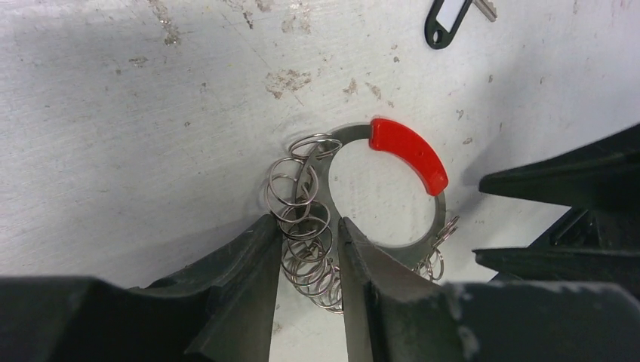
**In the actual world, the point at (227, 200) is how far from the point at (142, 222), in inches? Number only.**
1.3

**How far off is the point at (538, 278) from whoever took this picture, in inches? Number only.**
7.5

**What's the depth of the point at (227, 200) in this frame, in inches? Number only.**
5.4

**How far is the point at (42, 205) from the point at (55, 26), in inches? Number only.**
2.1

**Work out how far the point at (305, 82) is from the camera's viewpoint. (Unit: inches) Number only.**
5.6

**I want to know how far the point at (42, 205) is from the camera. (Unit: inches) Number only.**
4.0

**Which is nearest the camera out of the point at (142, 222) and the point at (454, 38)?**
point at (142, 222)

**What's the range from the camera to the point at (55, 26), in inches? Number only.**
3.6

